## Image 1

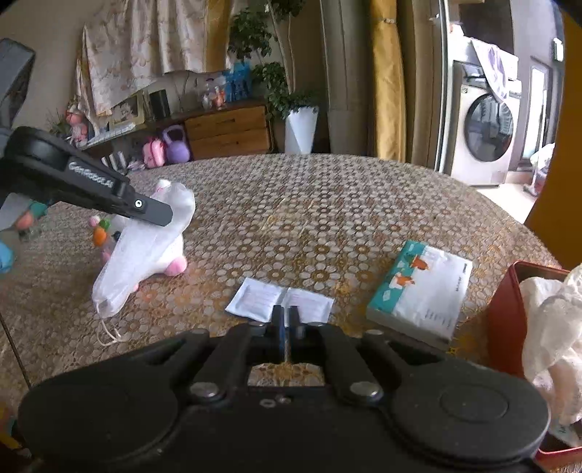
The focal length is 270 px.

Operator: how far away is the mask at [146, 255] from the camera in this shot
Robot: Roughly 7.9 inches.
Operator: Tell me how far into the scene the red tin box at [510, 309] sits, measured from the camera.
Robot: Roughly 6.6 inches.
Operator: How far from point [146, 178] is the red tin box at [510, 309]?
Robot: Roughly 29.5 inches.
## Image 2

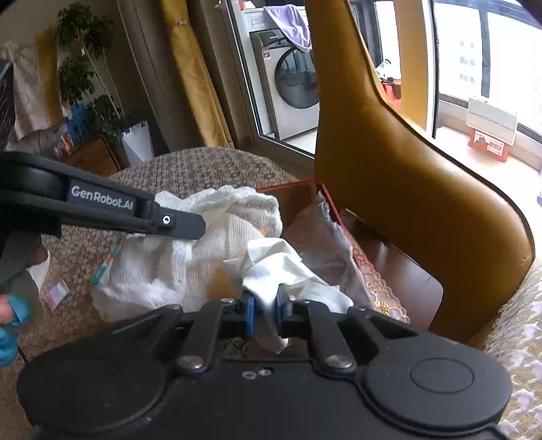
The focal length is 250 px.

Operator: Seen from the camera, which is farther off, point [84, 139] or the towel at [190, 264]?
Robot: Point [84, 139].
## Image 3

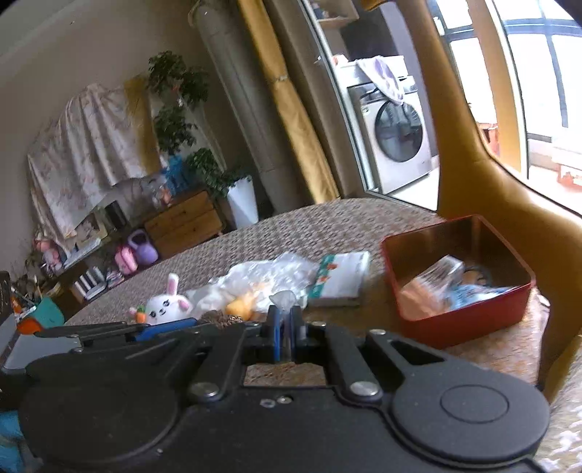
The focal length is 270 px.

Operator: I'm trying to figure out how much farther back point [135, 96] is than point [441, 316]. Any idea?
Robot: Roughly 51.1 inches.
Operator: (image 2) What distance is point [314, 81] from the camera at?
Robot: Roughly 62.8 inches.
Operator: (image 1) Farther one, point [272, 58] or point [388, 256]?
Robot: Point [272, 58].
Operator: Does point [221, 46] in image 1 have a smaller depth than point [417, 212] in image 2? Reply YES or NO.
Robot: NO.
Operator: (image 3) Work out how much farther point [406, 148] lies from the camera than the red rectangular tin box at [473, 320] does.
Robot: Roughly 61.2 inches.
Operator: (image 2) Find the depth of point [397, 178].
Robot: Roughly 17.9 inches.
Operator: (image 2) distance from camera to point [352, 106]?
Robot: Roughly 19.9 inches.
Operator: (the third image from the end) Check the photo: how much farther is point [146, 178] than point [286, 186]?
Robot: Roughly 5.5 inches.
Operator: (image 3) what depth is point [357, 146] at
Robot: Roughly 63.1 inches.
